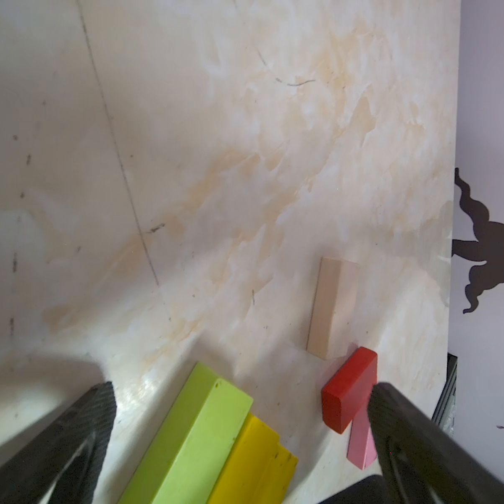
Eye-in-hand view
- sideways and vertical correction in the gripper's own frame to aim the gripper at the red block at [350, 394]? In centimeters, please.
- Shift 8 centimeters right and 9 centimeters down.
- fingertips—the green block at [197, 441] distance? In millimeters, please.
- Around 31 millimeters, I'd say.
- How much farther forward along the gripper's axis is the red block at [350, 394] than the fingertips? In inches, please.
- About 3 inches, forward only.
